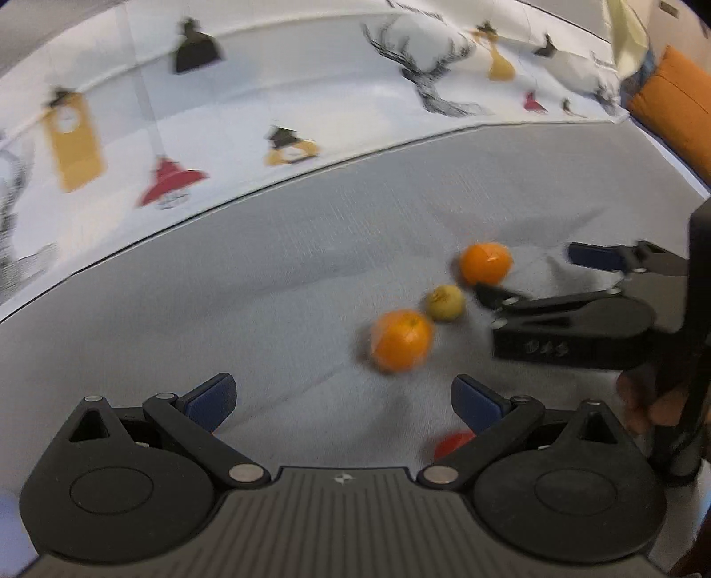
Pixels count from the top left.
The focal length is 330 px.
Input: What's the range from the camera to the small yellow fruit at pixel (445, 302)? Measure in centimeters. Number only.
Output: 22.2
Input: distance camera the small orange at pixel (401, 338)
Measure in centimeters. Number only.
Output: 18.5
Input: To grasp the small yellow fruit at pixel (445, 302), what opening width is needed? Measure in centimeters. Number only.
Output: 2.7
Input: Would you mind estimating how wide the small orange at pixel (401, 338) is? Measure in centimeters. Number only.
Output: 3.6
